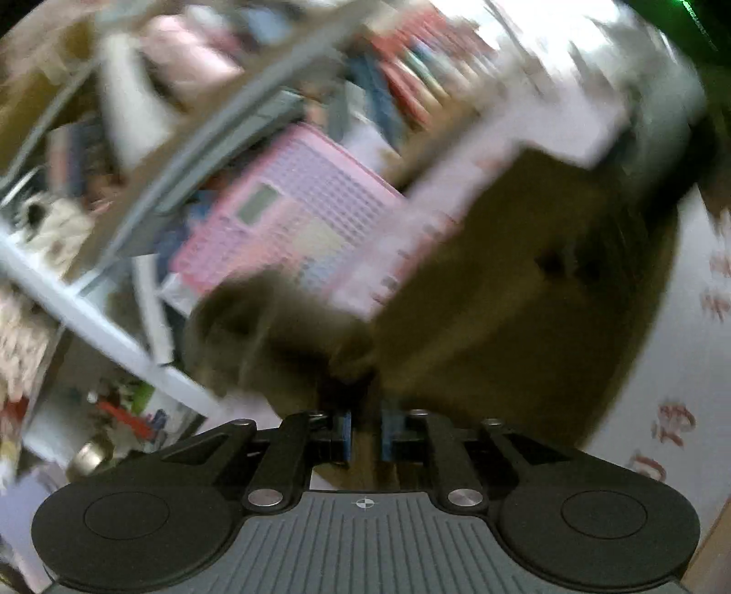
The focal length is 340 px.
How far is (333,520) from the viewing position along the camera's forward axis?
5.3 centimetres

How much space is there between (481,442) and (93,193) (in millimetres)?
571

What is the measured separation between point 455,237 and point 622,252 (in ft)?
0.529

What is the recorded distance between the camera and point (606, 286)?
19.5cm

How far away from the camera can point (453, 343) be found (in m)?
0.249

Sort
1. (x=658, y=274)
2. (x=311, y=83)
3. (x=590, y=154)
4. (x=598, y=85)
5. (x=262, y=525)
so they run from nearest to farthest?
(x=262, y=525), (x=658, y=274), (x=590, y=154), (x=598, y=85), (x=311, y=83)

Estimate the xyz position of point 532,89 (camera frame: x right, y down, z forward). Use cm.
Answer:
(32.0, -43.8, 49.8)

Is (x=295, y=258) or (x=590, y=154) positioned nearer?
(x=590, y=154)

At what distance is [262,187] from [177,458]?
47.4 cm

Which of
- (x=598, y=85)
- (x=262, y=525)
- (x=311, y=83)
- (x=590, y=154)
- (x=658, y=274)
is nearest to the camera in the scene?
(x=262, y=525)

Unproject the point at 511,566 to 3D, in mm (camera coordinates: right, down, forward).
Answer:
(23, 40, 40)

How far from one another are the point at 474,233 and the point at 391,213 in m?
0.217

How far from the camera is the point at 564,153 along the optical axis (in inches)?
13.05

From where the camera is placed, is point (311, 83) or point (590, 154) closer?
point (590, 154)

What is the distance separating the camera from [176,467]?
64mm

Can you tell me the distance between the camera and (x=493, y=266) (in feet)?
0.916

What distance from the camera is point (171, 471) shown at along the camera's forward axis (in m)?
0.062

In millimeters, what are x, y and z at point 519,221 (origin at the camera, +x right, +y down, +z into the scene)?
(142, -87, 288)

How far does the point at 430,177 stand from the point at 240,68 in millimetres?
346

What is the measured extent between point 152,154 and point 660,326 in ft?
1.854

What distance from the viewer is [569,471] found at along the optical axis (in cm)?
6.1

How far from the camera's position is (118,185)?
1.220 feet

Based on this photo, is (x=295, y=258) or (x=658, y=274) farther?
(x=295, y=258)
